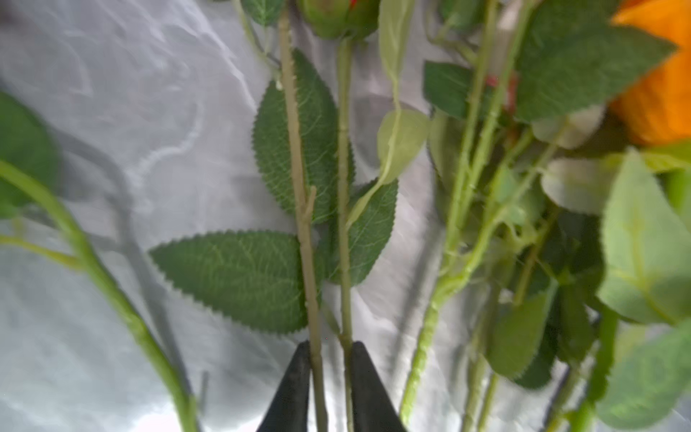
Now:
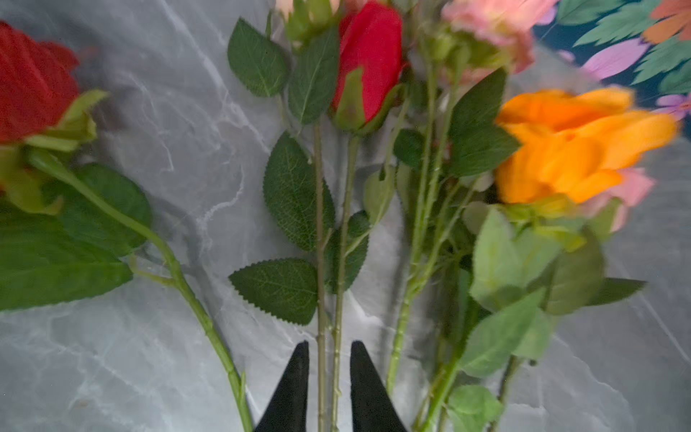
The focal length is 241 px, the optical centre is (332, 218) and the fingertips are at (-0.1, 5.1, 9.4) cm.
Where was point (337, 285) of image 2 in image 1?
[340, 271]
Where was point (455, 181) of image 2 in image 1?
[519, 134]
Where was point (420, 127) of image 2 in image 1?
[466, 56]
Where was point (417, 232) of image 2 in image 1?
[455, 207]
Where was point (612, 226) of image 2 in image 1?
out of view
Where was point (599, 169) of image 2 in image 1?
out of view
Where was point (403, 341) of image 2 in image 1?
[425, 358]
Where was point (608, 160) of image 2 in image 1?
out of view
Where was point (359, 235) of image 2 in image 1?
[362, 196]
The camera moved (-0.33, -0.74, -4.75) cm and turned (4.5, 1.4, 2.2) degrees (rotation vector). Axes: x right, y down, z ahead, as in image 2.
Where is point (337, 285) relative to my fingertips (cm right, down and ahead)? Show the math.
Match in image 1: (340, 271)
Lens distortion: small, but non-square pixels can throw off triangulation
Depth ≈ 14.5 cm
Right of the camera ≈ 0.3 cm
Down from the camera ≈ 3.8 cm
Offset = (right, down, depth) - fingertips = (0.3, 3.8, 14.5) - (-0.1, 5.1, 9.4) = (0.4, -1.3, 5.1) cm
Is that point where the fingertips would close? no
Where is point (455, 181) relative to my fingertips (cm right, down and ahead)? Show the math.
Match in image 1: (519, 134)
Lens distortion: small
Without the rotation = (519, 134) rotated by (-4.5, -1.4, -2.2) degrees = (503, 149)
Parallax in x = 503 - 455 = 48 px
Pixels from centre = 503 - 332 = 171 px
Depth = (focal length · move right - pixels from centre · move ahead) / parallax = (241 · (-0.33) - 171 · (-4.75)) / 48 = (-79.53 - (-812.25)) / 48 = 732.72 / 48 = 15.3 cm
Right of the camera = (x - centre x) · depth / focal length = (455 - 332) · 15.3 / 241 = 7.8 cm
Down from the camera = (y - centre y) · depth / focal length = (181 - 218) · 15.3 / 241 = -2.3 cm
Offset = (right, down, depth) - fingertips = (7.8, -2.3, 15.3) - (-0.1, 5.1, 9.4) = (7.9, -7.4, 5.9) cm
Is that point where the fingertips would close? no
